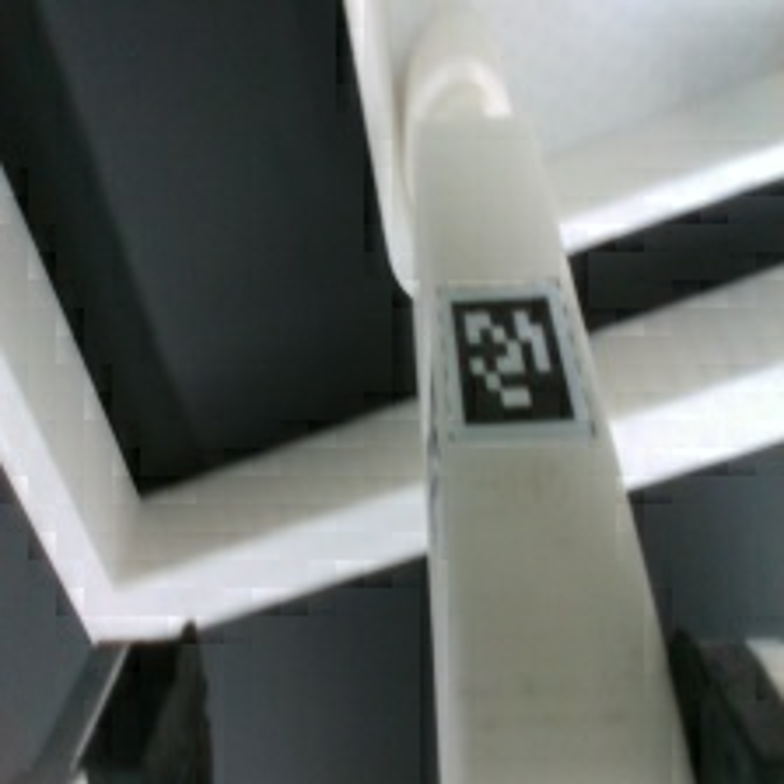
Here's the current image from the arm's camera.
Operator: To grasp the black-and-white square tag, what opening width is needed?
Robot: approximately 0.024 metres
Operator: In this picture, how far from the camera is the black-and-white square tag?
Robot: approximately 0.109 metres
